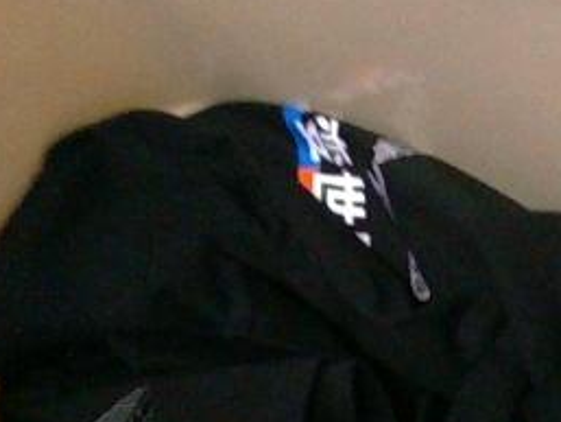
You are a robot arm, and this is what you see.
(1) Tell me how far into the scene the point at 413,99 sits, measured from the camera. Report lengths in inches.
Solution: 15.9
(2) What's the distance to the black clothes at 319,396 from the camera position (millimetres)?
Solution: 393
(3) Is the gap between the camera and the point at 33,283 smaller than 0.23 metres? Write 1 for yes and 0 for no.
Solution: 0
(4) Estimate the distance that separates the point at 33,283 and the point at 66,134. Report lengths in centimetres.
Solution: 8.3
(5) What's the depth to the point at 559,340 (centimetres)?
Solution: 37.4
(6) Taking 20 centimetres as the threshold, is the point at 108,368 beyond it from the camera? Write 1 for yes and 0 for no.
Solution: 1
